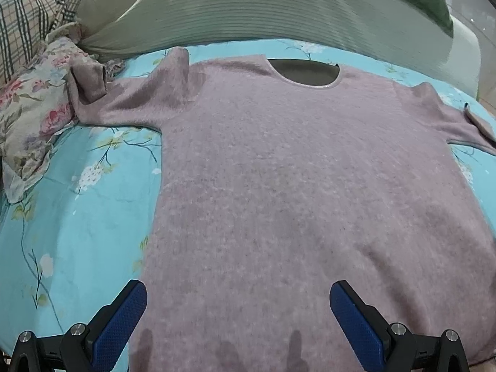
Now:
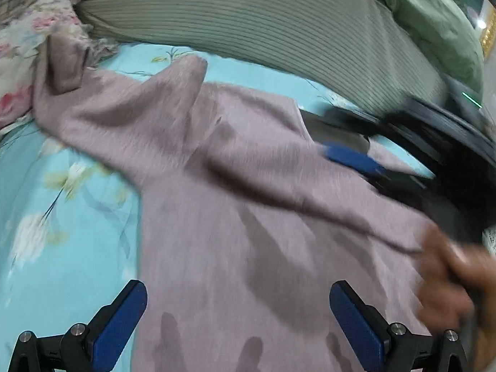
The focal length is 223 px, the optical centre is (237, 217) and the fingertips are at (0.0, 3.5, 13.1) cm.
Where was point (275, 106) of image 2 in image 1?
[248, 63]
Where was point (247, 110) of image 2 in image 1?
[227, 72]
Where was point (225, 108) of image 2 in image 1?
[211, 75]
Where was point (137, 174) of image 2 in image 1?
[157, 123]
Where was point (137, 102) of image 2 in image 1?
[148, 86]
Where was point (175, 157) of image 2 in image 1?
[180, 108]
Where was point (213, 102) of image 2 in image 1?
[202, 74]
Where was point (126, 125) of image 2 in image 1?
[145, 102]
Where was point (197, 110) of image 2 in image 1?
[192, 82]
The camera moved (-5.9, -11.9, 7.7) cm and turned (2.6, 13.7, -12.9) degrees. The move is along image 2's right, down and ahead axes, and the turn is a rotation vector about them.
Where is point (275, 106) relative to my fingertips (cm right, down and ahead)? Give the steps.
In image 1: (248, 63)
Lens distortion: too large to triangulate
Depth ≈ 29.2 cm
Right of the camera ≈ 5.6 cm
Down from the camera ≈ -16.1 cm
From the fingertips = (right, down, depth) − fingertips = (5.6, -16.1, 29.2) − (0.0, 3.5, 13.1) = (5.6, -19.6, 16.1) cm
Would the fingertips close on that exact spot? no
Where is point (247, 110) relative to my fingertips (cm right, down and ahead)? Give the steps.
In image 1: (227, 72)
Lens distortion: too large to triangulate
Depth ≈ 28.4 cm
Right of the camera ≈ 1.3 cm
Down from the camera ≈ -14.8 cm
From the fingertips = (right, down, depth) − fingertips = (1.3, -14.8, 28.4) − (0.0, 3.5, 13.1) = (1.3, -18.3, 15.3) cm
Would the fingertips close on that exact spot? no
